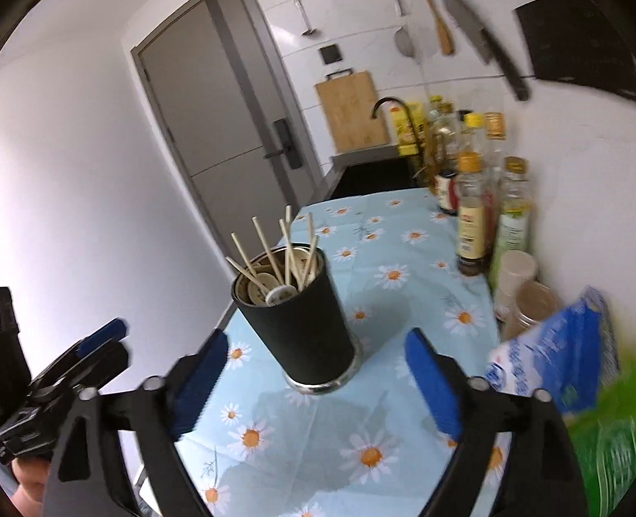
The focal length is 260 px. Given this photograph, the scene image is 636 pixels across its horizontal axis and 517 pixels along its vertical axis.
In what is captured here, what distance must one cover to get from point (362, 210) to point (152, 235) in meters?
1.30

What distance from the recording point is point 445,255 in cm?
43.6

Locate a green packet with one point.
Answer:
(609, 447)

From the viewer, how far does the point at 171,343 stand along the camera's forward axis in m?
1.37

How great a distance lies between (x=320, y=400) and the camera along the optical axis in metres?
0.29

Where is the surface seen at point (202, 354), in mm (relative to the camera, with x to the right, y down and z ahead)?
(-46, 38, 89)

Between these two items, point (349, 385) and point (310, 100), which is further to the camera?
point (310, 100)

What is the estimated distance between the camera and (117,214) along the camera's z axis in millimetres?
1091

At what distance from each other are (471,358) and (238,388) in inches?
13.12

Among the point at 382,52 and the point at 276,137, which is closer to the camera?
the point at 382,52

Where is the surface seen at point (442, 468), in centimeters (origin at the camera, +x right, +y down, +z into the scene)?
(12.9, 21.4, 17.1)

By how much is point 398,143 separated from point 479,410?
119.6cm

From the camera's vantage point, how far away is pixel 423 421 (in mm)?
225

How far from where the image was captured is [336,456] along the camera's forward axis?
0.22 metres

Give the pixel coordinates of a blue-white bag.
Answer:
[546, 355]

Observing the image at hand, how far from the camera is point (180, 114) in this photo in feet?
3.97

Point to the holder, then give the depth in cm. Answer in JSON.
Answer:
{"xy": [301, 322], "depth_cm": 23.8}

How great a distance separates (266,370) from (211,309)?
1.57 metres

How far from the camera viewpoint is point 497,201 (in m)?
0.29

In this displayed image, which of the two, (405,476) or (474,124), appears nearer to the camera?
(405,476)
